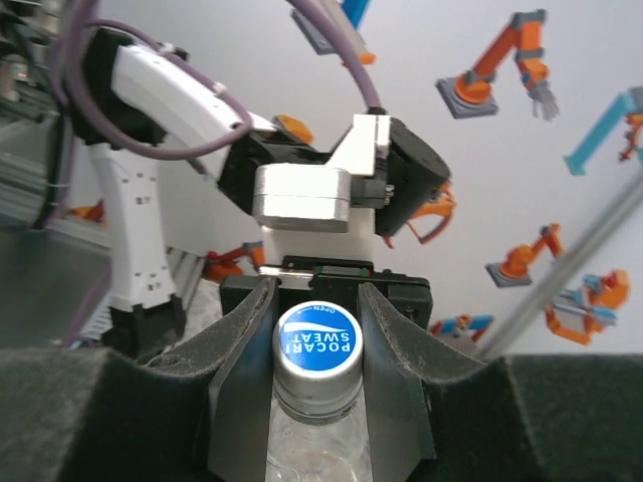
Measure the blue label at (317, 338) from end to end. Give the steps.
Actual span ≈ 2.3 cm
Opposite edges: (279, 338), (356, 338)
Span in the image = 356 - 279 = 77 px
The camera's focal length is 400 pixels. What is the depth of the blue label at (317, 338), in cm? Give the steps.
Distance = focal length × actual span / span in the image = 400 × 2.3 / 77 = 11.9 cm
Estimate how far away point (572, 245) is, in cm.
84.8
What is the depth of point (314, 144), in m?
0.725
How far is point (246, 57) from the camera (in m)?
0.646
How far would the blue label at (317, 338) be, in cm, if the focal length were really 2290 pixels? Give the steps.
Distance = focal length × actual span / span in the image = 2290 × 2.3 / 77 = 68.4 cm
